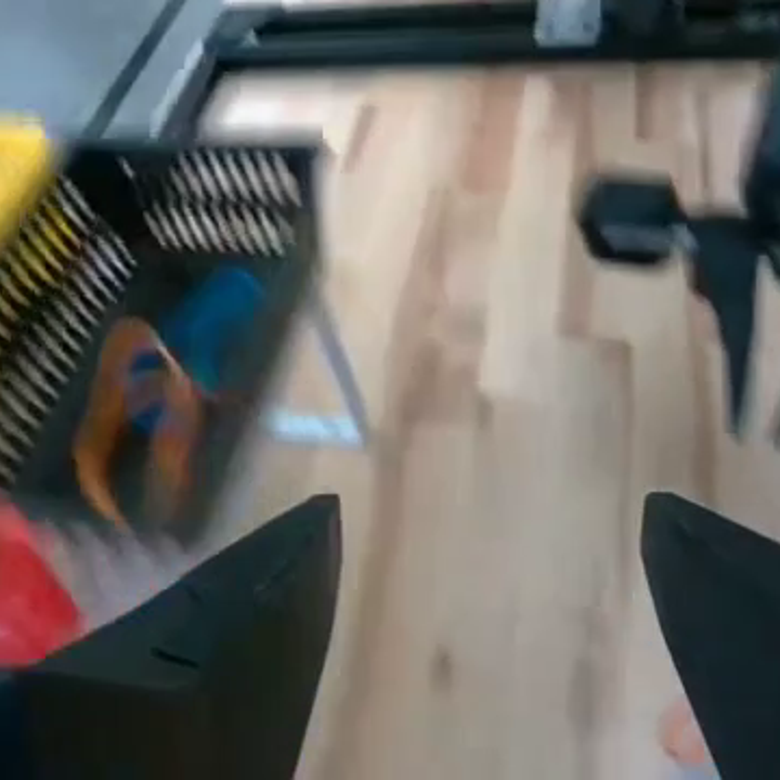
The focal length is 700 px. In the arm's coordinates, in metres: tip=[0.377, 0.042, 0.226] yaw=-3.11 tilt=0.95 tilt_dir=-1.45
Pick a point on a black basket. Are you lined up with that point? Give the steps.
Black basket: at (200, 326)
Going straight down, the gripper lands at: (531, 743)
Gap right in the picture ≈ -0.115 m
Gap up in the picture ≈ 0.131 m
Picture right, in the arm's axes = (cos(yaw), sin(yaw)) = (cos(-3.11), sin(-3.11)) = (-1.000, -0.032)
Picture up, in the arm's axes = (-sin(yaw), cos(yaw)) = (0.032, -1.000)
Move = gap right × picture right + gap up × picture up = -0.115 × (-1.000, -0.032) + 0.131 × (0.032, -1.000) = (0.119, -0.127) m
New position = tip + move = (0.377, 0.042) + (0.119, -0.127) = (0.496, -0.085) m
Length of the move = √(0.119² + (-0.127)²) = 0.174 m
Lined up (within 0.02 m)? 0.174 ≥ 0.02, so no
